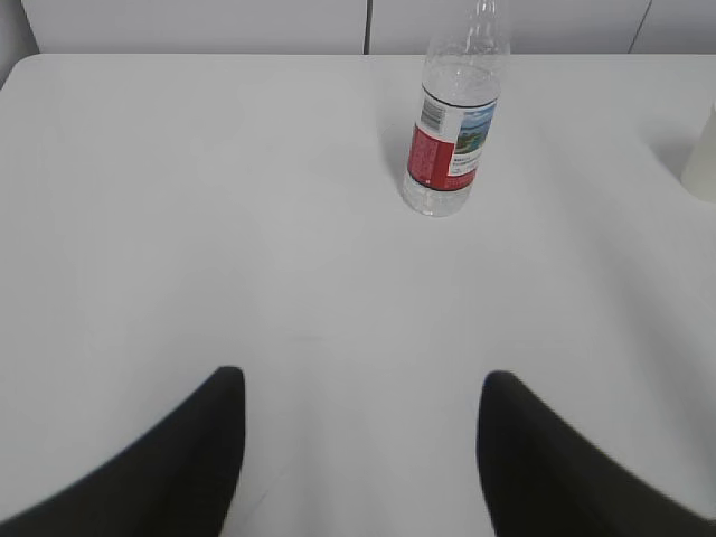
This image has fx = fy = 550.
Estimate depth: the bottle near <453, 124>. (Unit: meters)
0.415 m
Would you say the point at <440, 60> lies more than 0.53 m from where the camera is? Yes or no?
No
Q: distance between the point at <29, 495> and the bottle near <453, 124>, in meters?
0.363 m
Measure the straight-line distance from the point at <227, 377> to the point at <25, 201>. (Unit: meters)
0.462 m
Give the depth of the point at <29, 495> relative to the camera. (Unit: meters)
0.313 m
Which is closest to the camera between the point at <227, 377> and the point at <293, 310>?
The point at <227, 377>
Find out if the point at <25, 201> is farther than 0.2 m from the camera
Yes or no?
Yes
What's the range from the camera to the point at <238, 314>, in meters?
0.406 m
